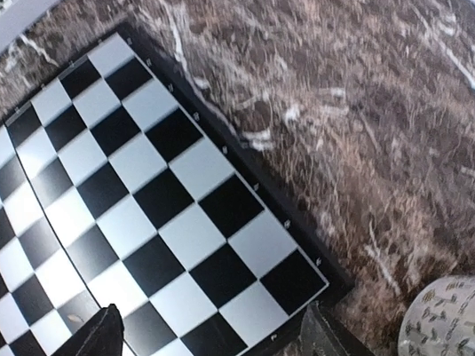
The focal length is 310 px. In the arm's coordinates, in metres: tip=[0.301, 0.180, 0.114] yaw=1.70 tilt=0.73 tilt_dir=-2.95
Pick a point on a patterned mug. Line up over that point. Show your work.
Patterned mug: at (451, 337)
Where the gripper would land: (220, 293)
Gap right in the picture ≈ 0.129 m
Gap up in the picture ≈ -0.034 m
Picture right, in the arm's axes = (cos(yaw), sin(yaw)) = (cos(1.70), sin(1.70)) = (-0.129, 0.992)
Picture up, in the arm's axes = (-sin(yaw), cos(yaw)) = (-0.992, -0.129)
Move = gap right × picture right + gap up × picture up = 0.129 × (-0.129, 0.992) + (-0.034) × (-0.992, -0.129) = (0.017, 0.132) m
Target = tip + move = (0.301, 0.180) + (0.017, 0.132) = (0.318, 0.312) m
Length of the move = √(0.017² + 0.132²) = 0.133 m
Lined up before moving (within 0.02 m)? 0.133 ≥ 0.02, so no
